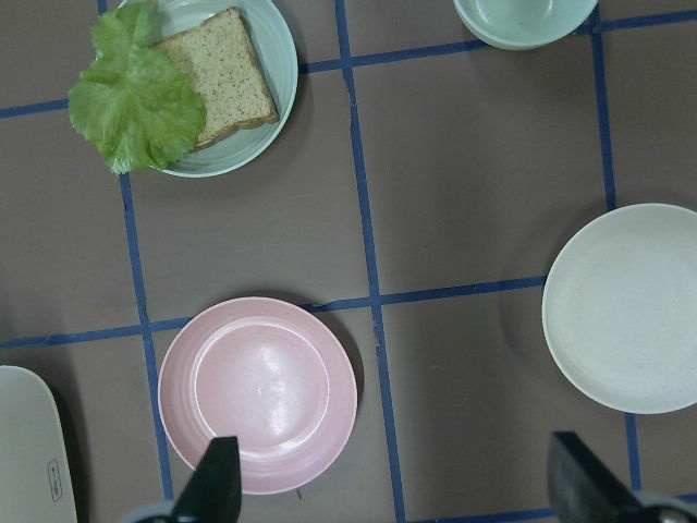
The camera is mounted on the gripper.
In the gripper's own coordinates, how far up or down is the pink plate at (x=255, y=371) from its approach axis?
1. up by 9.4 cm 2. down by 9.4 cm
2
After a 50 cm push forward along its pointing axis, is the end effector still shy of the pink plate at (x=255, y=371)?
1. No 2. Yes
1
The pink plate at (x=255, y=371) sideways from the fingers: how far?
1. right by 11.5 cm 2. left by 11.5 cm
2
